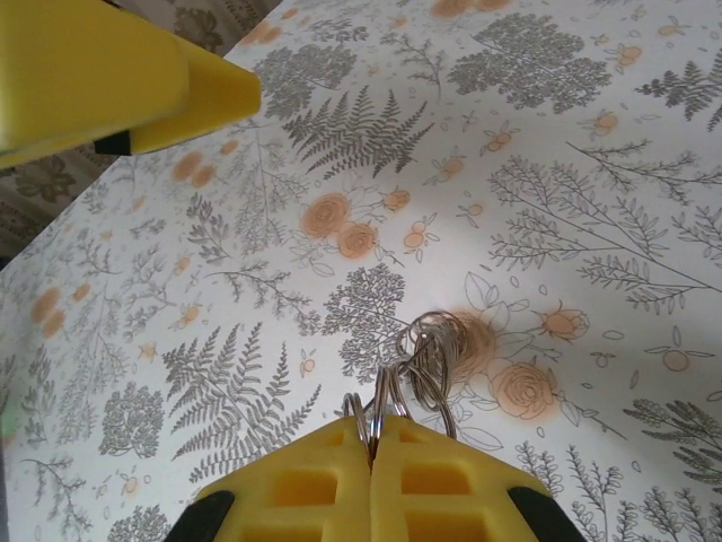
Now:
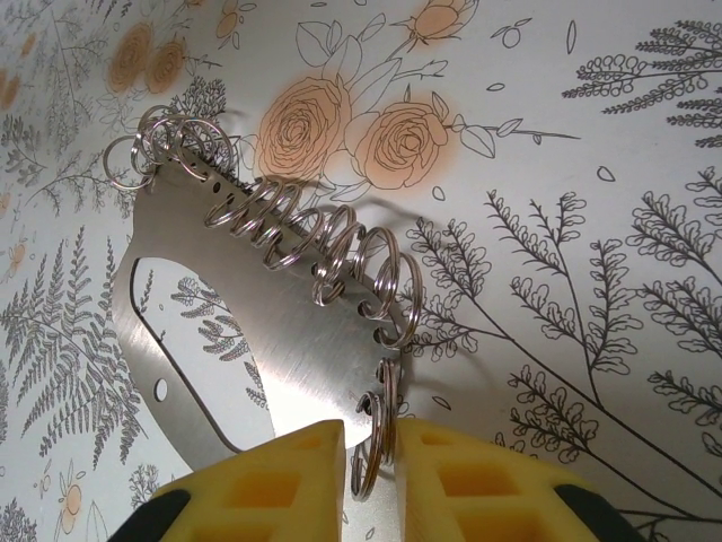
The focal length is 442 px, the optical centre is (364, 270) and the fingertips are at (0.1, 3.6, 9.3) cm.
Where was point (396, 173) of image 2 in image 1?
[516, 406]
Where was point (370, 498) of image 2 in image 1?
out of view
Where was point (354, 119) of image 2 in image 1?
[496, 358]
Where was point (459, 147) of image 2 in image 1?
[558, 410]
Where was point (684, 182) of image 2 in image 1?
[674, 490]
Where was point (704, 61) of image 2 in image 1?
[696, 430]
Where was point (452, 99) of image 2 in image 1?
[560, 379]
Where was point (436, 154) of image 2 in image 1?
[543, 407]
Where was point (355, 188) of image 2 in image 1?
[488, 403]
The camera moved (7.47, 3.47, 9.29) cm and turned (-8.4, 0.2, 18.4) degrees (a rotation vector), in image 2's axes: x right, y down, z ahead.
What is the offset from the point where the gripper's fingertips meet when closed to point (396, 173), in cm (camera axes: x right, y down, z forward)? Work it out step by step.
Match in image 1: (516, 406)
Lens distortion: small
Without the rotation = (516, 406) rotated by (8.4, -0.2, -18.4) degrees = (535, 286)
Shift in x = 535 - 396 = 139 px
Pixels from centre = 535 - 364 = 171 px
Depth = (focal length * move right - pixels from centre * move ahead) / shift = (442 * 7.47 - 171 * 9.29) / 139 = (3301.74 - 1588.59) / 139 = 1713.15 / 139 = 12.3 cm
Right of the camera = (x - centre x) * depth / focal length = (396 - 364) * 12.3 / 442 = 0.9 cm
Down from the camera = (y - centre y) * depth / focal length = (173 - 270) * 12.3 / 442 = -2.7 cm
From the fingertips = (right, down, depth) - fingertips = (0.9, -2.7, 12.3) - (0.1, 3.6, 9.3) = (0.8, -6.3, 3.0) cm
Would the fingertips close on that exact spot? no
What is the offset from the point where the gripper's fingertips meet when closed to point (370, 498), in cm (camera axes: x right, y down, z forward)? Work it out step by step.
Match in image 1: out of view, so can't triangulate
Depth ≈ 10.4 cm
Right of the camera = (x - centre x) * depth / focal length = (370 - 364) * 10.4 / 442 = 0.1 cm
Down from the camera = (y - centre y) * depth / focal length = (498 - 270) * 10.4 / 442 = 5.4 cm
From the fingertips = (right, down, depth) - fingertips = (0.1, 5.4, 10.4) - (0.1, 3.6, 9.3) = (0.0, 1.8, 1.1) cm
Would the fingertips close on that exact spot? no
